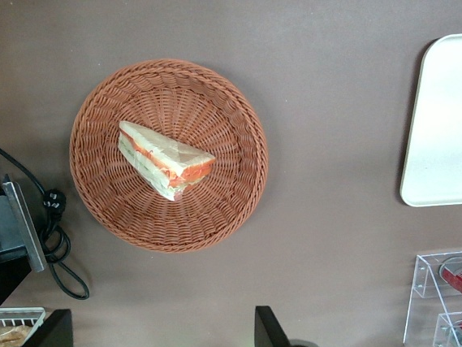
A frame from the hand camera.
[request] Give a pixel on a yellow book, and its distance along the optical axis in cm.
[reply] No yellow book in view, so I can't say.
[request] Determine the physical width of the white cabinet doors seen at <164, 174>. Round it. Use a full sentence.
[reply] No white cabinet doors in view, so I can't say.
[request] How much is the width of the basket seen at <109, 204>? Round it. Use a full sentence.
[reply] The width across the basket seen at <109, 204> works out to 28 centimeters.
